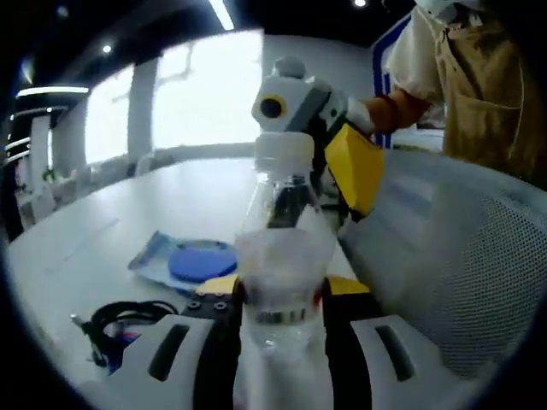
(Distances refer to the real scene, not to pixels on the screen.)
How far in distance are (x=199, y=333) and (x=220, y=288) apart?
0.038 meters

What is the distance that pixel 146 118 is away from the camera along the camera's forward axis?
6.780 ft

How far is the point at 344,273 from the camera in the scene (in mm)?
229

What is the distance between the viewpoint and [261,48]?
6.064ft

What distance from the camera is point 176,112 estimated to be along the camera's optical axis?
212.3cm

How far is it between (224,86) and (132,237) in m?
2.427

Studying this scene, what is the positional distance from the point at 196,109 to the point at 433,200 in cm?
271.0

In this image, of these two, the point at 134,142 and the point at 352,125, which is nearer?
the point at 352,125

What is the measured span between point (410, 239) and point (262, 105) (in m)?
0.235

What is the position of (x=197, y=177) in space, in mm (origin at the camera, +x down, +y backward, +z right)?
(-120, -884, -437)

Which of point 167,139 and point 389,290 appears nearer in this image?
point 389,290

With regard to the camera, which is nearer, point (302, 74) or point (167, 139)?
point (302, 74)

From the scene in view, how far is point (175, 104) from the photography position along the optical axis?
6.837 feet

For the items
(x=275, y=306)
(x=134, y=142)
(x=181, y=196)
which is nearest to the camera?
(x=275, y=306)

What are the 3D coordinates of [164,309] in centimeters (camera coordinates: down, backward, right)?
(11.4, -13.4, -12.0)

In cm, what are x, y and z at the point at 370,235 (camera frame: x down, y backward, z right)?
(5.5, -25.8, 14.1)

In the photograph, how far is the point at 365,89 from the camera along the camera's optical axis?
80.29 inches

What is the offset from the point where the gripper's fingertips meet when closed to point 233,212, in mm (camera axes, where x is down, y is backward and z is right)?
(-20, -314, -113)

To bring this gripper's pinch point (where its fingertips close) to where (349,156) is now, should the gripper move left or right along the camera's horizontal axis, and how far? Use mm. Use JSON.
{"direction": "right", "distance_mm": 32}

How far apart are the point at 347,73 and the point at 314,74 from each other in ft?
1.587

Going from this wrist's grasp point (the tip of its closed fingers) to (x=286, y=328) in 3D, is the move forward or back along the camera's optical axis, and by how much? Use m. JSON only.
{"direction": "back", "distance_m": 0.032}

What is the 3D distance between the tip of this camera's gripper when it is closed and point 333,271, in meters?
0.144

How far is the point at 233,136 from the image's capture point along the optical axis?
2.259 metres

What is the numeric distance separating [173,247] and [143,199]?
0.424 m

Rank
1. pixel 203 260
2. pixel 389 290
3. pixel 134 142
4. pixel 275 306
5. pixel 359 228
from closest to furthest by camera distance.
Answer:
pixel 275 306
pixel 389 290
pixel 203 260
pixel 359 228
pixel 134 142

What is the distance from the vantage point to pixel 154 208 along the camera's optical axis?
44.3 cm

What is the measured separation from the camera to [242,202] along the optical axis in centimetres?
50.9
